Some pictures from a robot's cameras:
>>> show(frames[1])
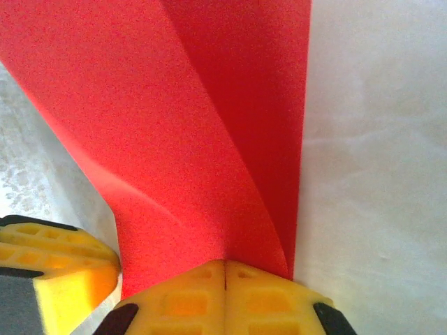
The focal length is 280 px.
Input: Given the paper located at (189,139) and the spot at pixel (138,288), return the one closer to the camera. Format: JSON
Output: {"answer": "paper located at (189,139)"}
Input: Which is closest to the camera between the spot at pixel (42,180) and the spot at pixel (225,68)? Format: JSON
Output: {"answer": "spot at pixel (225,68)"}
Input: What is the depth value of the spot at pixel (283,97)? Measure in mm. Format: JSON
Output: {"answer_mm": 63}
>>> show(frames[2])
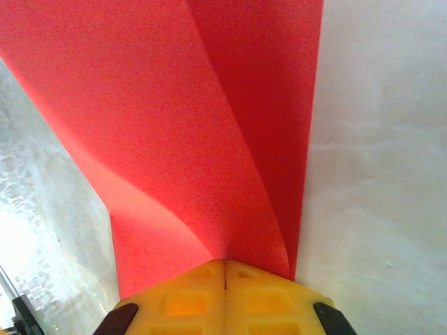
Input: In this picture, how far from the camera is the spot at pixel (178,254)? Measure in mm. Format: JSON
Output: {"answer_mm": 108}
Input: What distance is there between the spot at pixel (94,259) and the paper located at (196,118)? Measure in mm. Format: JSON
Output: {"answer_mm": 138}
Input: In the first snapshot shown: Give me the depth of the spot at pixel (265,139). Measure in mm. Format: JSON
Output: {"answer_mm": 69}
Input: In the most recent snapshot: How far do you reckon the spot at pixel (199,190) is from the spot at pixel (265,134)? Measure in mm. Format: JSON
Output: {"answer_mm": 32}
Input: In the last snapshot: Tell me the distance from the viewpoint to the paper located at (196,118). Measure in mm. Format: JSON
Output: {"answer_mm": 81}
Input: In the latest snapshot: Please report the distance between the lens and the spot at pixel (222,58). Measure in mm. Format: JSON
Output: {"answer_mm": 70}
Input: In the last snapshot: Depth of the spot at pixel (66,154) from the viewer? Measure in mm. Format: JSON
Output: {"answer_mm": 161}
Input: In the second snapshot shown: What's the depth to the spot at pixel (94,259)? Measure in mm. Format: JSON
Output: {"answer_mm": 173}
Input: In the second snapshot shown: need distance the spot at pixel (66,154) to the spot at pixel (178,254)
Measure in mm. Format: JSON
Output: {"answer_mm": 101}
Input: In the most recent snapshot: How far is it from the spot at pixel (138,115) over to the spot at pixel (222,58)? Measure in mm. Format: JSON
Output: {"answer_mm": 43}
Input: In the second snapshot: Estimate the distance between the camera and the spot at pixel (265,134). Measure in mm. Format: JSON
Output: {"answer_mm": 69}
